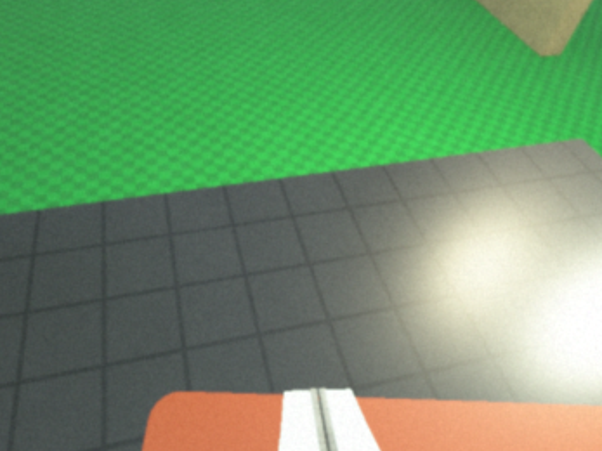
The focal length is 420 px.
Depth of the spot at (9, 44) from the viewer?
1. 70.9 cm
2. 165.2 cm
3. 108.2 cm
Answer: 2
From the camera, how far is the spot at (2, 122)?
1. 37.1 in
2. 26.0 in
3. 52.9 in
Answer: 3
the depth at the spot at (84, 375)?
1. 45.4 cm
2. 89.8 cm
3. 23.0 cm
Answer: 3
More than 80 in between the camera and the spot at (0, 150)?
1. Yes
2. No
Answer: 2
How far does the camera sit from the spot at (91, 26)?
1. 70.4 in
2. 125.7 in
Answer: 1
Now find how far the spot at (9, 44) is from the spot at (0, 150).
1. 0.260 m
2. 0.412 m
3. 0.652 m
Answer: 3
